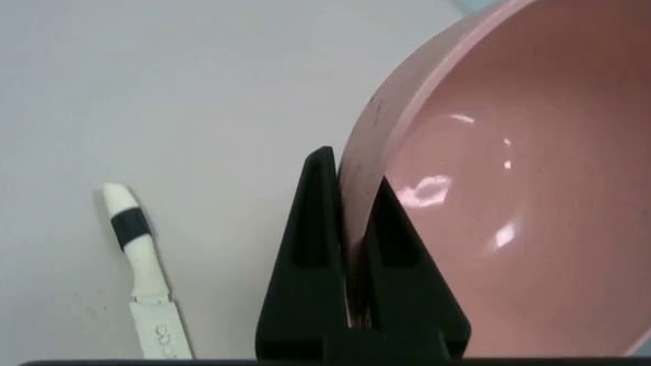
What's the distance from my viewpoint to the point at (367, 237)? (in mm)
From the lens, the point at (367, 237) is about 85mm away.
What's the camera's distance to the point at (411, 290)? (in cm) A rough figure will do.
In camera coordinates, the point at (411, 290) has a depth of 7cm.
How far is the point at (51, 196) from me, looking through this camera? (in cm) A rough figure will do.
The range from the camera to the point at (51, 196) is 28cm.
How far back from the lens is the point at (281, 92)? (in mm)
The camera sees the point at (281, 92) at a depth of 415mm.
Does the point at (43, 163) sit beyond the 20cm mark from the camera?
Yes
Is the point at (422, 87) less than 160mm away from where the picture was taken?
Yes
